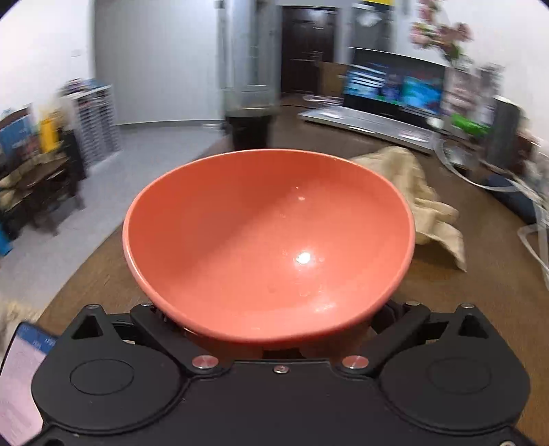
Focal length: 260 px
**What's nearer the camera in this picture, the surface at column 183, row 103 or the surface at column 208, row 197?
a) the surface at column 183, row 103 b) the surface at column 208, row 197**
b) the surface at column 208, row 197

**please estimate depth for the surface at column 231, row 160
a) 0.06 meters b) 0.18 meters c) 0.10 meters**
b) 0.18 meters

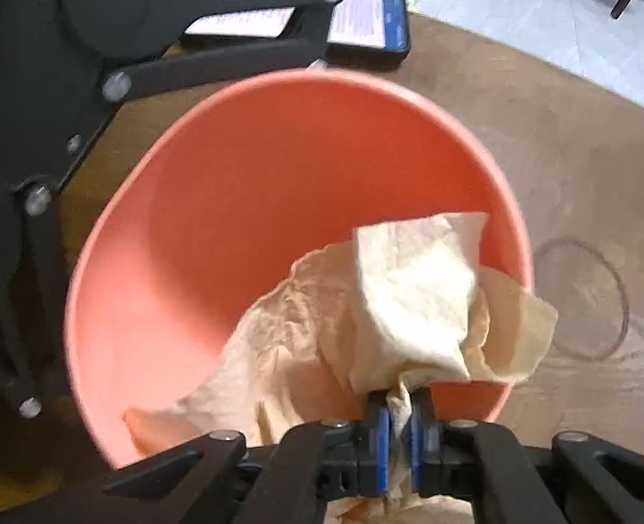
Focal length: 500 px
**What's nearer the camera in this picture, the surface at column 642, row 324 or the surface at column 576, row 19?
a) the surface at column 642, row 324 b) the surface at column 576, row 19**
a) the surface at column 642, row 324

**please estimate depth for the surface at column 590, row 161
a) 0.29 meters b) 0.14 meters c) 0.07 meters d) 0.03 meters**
a) 0.29 meters

